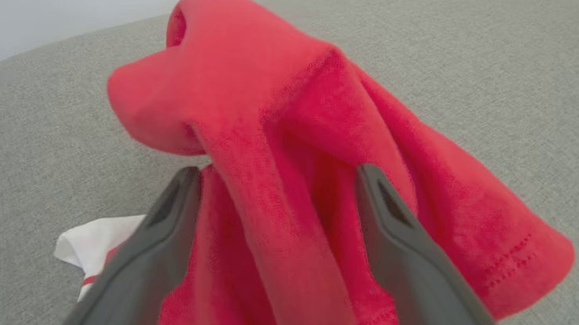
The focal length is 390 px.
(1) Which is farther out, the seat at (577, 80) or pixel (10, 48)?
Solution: The more distant is pixel (10, 48).
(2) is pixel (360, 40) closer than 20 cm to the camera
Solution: No
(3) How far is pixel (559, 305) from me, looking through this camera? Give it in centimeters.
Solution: The depth is 20.2 cm.
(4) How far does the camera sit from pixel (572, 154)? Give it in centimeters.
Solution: I'd say 27.7 cm.
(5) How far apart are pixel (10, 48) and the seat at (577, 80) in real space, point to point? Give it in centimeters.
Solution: About 66.2 cm apart.
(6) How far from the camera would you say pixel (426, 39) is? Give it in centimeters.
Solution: Close to 36.9 cm.
